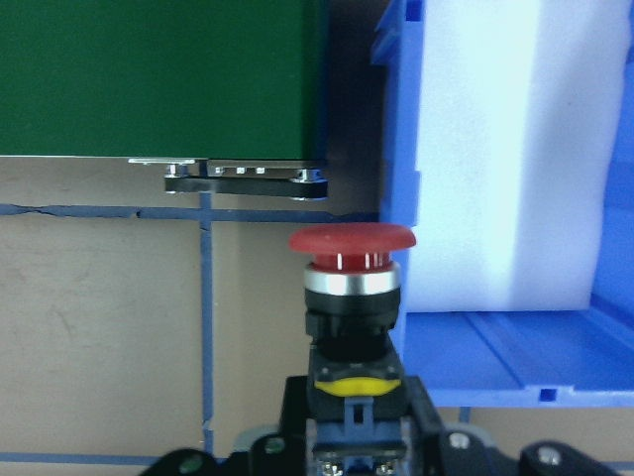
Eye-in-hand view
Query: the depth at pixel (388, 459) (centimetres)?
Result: I'd estimate 13.0 centimetres.
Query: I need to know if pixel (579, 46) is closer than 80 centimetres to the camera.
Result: Yes
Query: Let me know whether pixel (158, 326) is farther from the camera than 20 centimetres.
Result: Yes
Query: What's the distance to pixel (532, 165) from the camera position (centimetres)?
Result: The depth is 35.7 centimetres.
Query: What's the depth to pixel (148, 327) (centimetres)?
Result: Estimated at 41.3 centimetres.
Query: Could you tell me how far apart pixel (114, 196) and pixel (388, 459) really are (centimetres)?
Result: Looks like 33.6 centimetres.
